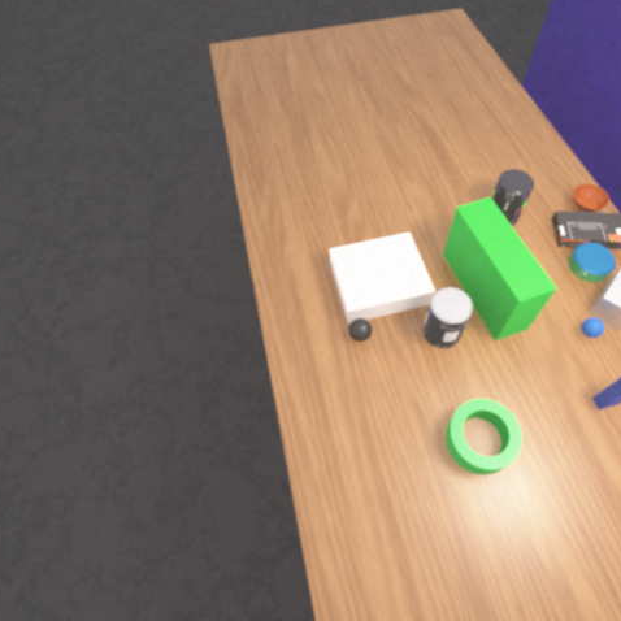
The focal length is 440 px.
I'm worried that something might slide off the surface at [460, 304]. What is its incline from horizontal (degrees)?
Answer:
0°.
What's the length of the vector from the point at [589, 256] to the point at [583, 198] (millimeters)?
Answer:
203 mm.
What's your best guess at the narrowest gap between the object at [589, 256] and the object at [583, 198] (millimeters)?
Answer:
100 mm.
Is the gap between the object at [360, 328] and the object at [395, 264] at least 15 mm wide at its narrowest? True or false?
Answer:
False.
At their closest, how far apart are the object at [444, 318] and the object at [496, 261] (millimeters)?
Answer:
52 mm.
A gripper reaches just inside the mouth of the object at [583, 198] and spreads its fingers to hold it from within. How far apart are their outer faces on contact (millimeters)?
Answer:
76 mm.
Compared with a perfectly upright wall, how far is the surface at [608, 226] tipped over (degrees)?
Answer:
90°.
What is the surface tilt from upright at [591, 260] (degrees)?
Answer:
90°.
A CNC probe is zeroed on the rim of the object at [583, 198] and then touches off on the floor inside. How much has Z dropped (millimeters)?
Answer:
22 mm.
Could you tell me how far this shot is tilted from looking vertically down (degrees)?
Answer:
31°.
